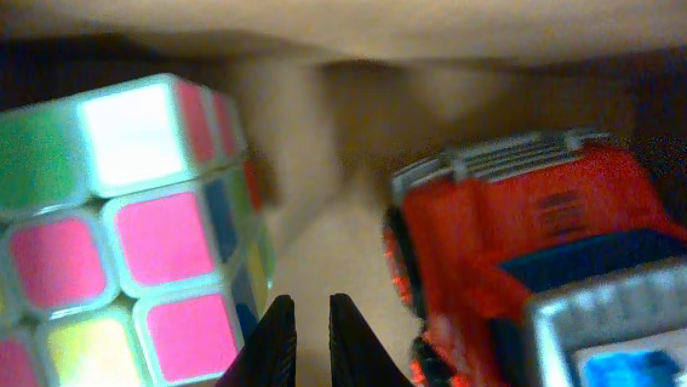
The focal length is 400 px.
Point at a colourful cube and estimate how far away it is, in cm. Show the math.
Pixel: (187, 325)
Edge pixels: (142, 345), (240, 329)
Apparent size = √((240 − 142)² + (345 − 329)²) = 99 px
Physical size ≈ 2.0 cm
Distance = focal length × physical size ÷ apparent size = 400 × 2.0 ÷ 99 = 8.1 cm
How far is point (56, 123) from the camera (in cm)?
7.3
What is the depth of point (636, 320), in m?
0.07
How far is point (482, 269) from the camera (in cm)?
8.6
